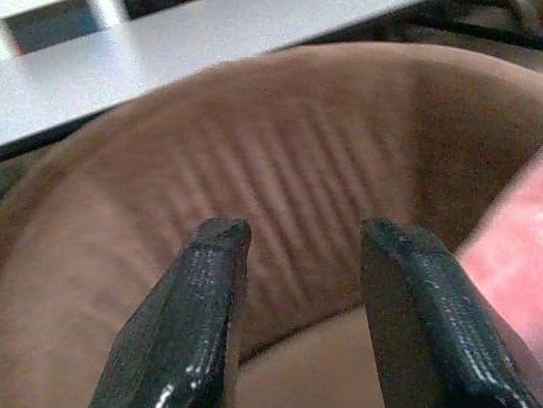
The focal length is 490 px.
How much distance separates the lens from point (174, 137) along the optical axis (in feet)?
2.002

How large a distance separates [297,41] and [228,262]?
73.6cm

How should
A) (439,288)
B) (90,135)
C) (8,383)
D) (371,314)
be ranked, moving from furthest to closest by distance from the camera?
(90,135), (8,383), (371,314), (439,288)

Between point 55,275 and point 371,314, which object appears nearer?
point 371,314

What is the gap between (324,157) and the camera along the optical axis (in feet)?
2.110

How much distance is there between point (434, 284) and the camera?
0.070 metres

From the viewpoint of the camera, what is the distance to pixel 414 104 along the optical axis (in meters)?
0.636

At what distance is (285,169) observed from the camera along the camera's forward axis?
0.637m

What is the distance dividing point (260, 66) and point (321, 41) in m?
0.162

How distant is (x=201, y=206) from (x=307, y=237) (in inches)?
5.76

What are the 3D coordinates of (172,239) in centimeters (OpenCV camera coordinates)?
(-12.1, 4.4, 59.4)

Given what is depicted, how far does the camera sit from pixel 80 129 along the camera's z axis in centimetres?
68.9

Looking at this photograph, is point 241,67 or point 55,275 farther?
point 241,67

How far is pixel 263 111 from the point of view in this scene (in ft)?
2.084

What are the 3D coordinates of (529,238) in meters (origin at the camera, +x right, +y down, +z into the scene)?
(0.148, 0.020, 0.281)

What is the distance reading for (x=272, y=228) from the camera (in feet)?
2.090

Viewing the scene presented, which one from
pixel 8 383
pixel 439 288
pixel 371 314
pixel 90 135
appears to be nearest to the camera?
pixel 439 288

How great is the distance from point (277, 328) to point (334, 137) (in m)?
0.270

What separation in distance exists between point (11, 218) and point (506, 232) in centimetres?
48.5

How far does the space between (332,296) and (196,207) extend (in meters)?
0.223

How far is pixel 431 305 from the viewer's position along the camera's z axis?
6.7 centimetres

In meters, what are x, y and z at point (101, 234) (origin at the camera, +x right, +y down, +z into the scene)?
(-0.193, 0.035, 0.549)

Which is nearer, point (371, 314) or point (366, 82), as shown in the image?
point (371, 314)
